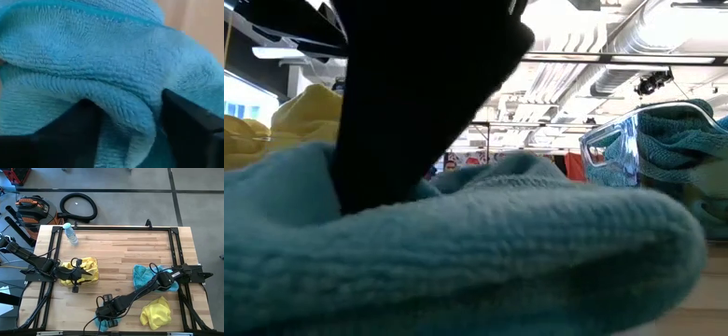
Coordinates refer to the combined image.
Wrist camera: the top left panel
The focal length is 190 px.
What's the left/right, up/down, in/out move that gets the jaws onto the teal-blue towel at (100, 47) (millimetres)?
Left by 18mm, up by 30mm, back by 3mm.
